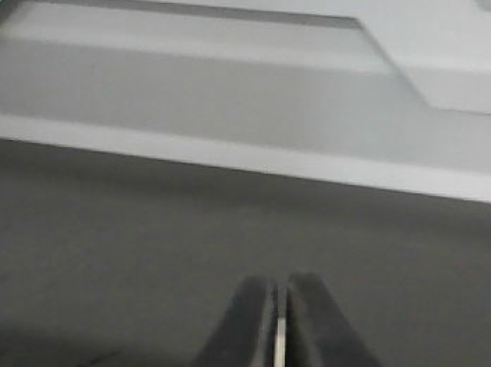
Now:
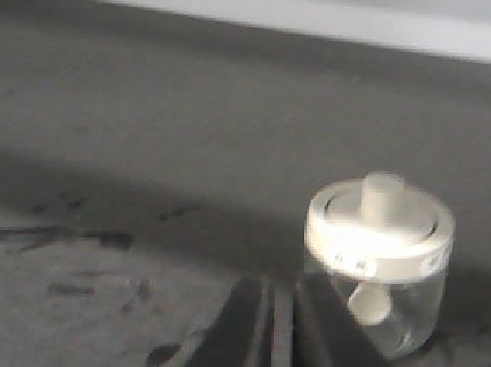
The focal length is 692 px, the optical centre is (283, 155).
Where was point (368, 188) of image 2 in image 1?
hidden
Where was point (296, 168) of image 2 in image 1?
[213, 308]
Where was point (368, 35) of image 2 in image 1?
[284, 169]
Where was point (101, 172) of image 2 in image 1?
[19, 323]
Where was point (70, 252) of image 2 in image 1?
out of view
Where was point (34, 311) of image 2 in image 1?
out of view
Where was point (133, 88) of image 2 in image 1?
[55, 233]
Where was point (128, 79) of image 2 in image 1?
[50, 223]
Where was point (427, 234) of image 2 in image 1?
out of view
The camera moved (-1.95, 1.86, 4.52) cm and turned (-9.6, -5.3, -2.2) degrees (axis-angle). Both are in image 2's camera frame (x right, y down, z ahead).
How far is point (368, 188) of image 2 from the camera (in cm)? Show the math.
Match in image 1: hidden, so can't triangulate
Depth by eye ≈ 38.1 cm
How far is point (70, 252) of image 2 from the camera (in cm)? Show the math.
Match in image 1: out of view, so can't triangulate
Depth by eye ≈ 47.5 cm
